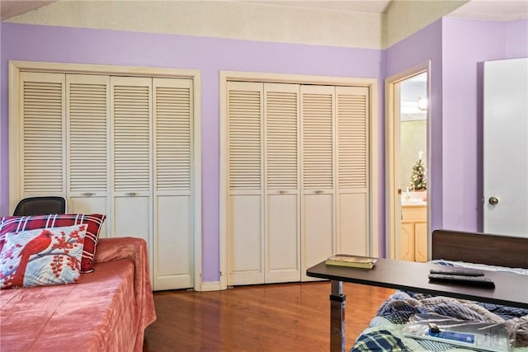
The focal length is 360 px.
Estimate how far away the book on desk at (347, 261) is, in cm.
149.2
